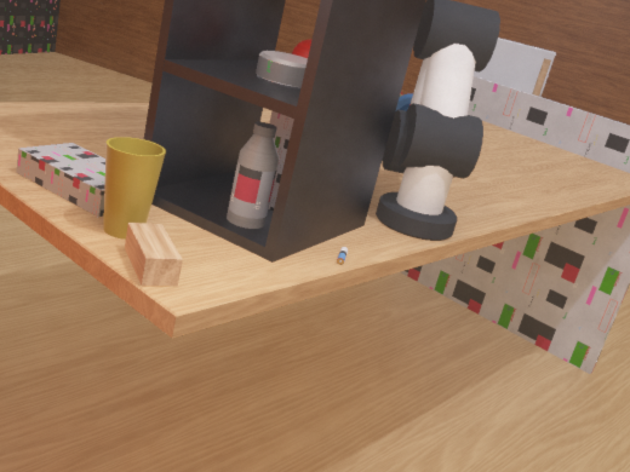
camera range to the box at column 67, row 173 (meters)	0.973
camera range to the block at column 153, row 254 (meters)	0.806
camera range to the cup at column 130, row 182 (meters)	0.877
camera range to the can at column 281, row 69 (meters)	0.974
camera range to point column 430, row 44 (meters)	1.154
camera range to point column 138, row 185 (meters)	0.882
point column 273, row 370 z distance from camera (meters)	1.872
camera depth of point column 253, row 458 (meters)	1.542
